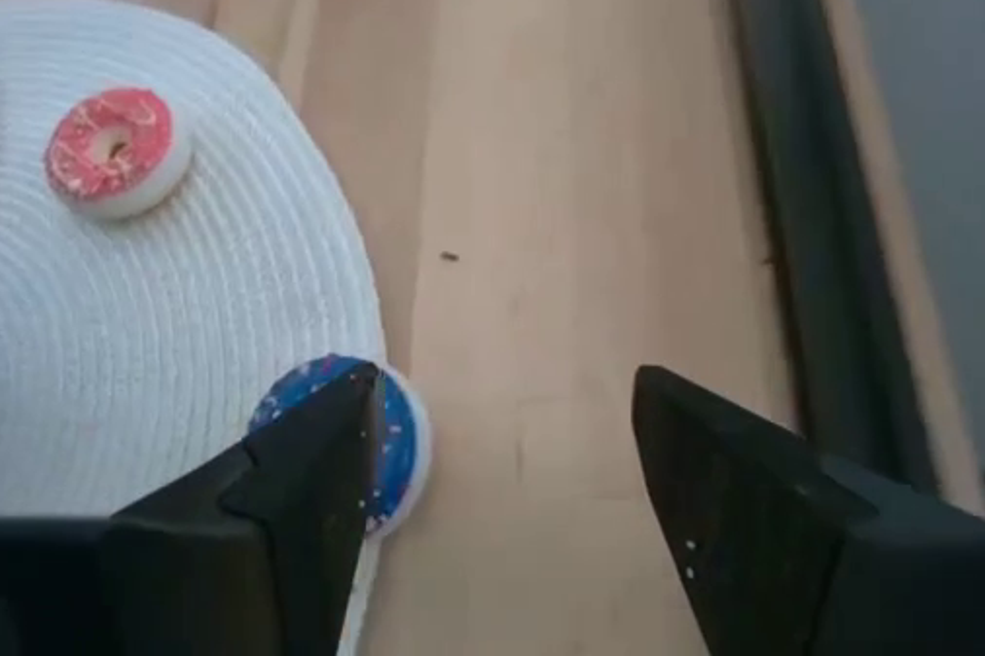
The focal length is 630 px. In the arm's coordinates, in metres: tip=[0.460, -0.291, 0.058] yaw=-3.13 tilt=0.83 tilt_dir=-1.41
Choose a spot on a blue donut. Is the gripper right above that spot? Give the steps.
Blue donut: at (398, 450)
Spot straight below the gripper: (519, 479)
Error right in the picture: about -0.028 m
Error up in the picture: about 0.003 m
Picture right, in the arm's axes = (cos(yaw), sin(yaw)) = (cos(-3.13), sin(-3.13)) = (-1.000, -0.012)
Picture up, in the arm's axes = (-sin(yaw), cos(yaw)) = (0.012, -1.000)
Move = error right * picture right + error up * picture up = -0.028 * (-1.000, -0.012) + 0.003 * (0.012, -1.000) = (0.028, -0.003) m
Target = tip + move = (0.460, -0.291) + (0.028, -0.003) = (0.488, -0.294) m
Length of the move = sqrt(0.028^2 + (-0.003)^2) = 0.028 m
Lined up (within 0.02 m)? 0.028 >= 0.02, so no
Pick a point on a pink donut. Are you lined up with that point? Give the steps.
Pink donut: at (115, 146)
Spot straight below the gripper: (519, 479)
Error right in the picture: about -0.125 m
Error up in the picture: about 0.104 m
Picture right, in the arm's axes = (cos(yaw), sin(yaw)) = (cos(-3.13), sin(-3.13)) = (-1.000, -0.012)
Picture up, in the arm's axes = (-sin(yaw), cos(yaw)) = (0.012, -1.000)
Move = error right * picture right + error up * picture up = -0.125 * (-1.000, -0.012) + 0.104 * (0.012, -1.000) = (0.126, -0.102) m
Target = tip + move = (0.460, -0.291) + (0.126, -0.102) = (0.586, -0.393) m
Length of the move = sqrt(0.126^2 + (-0.102)^2) = 0.162 m
Lined up (within 0.02 m)? 0.162 >= 0.02, so no
